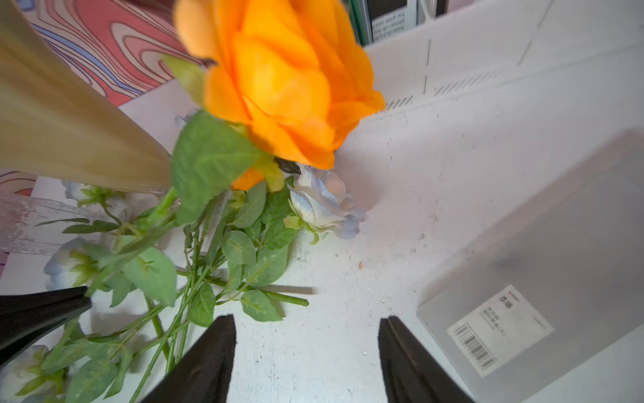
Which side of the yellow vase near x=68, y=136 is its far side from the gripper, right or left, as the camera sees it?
left

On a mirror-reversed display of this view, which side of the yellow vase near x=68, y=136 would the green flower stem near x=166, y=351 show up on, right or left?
left

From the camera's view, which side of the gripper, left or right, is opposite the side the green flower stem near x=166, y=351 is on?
right

